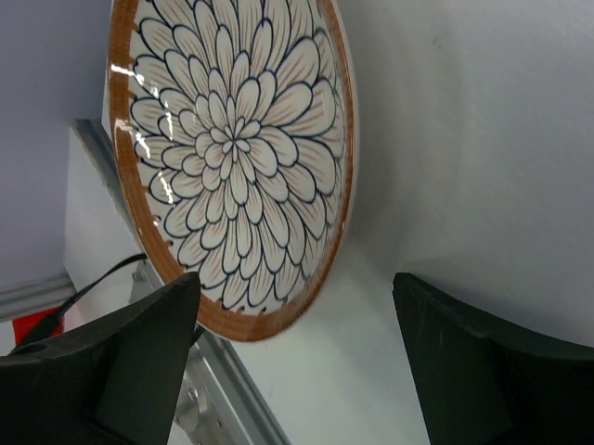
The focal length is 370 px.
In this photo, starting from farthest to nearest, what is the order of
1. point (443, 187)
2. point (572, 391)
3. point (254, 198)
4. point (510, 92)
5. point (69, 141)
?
point (69, 141) → point (254, 198) → point (443, 187) → point (510, 92) → point (572, 391)

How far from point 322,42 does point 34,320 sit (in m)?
0.785

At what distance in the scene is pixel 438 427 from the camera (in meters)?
0.106

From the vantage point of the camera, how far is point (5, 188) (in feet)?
1.386

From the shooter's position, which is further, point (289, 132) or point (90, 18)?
point (90, 18)

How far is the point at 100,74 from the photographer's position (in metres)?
0.387

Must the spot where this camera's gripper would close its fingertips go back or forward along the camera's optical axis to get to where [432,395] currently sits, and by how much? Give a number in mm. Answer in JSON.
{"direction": "back", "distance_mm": 38}

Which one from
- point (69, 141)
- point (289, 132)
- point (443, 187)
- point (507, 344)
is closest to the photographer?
point (507, 344)

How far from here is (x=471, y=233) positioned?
4.94 inches

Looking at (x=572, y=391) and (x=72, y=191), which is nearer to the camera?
(x=572, y=391)

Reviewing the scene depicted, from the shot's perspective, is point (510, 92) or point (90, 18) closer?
point (510, 92)

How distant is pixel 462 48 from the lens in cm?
11.6

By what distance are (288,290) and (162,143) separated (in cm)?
13.0

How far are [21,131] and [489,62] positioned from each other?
1.480 feet

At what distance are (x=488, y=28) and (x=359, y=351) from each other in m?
0.139

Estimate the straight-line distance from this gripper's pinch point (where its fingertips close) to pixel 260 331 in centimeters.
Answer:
4.1

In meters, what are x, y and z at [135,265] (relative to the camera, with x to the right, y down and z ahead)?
(-0.147, 0.036, 0.323)

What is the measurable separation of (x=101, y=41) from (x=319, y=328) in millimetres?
361

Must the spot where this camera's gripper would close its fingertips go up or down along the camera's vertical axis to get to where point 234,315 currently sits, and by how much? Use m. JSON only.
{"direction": "down", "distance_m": 0.025}

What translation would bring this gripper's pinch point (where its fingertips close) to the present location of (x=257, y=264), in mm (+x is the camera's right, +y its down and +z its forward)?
(-21, -2, 47)

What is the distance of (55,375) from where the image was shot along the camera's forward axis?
0.062 metres

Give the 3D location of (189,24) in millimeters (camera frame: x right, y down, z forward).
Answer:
(-58, -104, 187)

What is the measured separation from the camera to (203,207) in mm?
224

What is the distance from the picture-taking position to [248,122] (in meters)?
0.182

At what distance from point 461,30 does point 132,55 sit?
0.611 ft

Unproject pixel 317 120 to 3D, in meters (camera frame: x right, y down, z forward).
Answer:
(0.007, -0.042, 0.148)

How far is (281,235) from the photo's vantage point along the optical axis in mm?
181
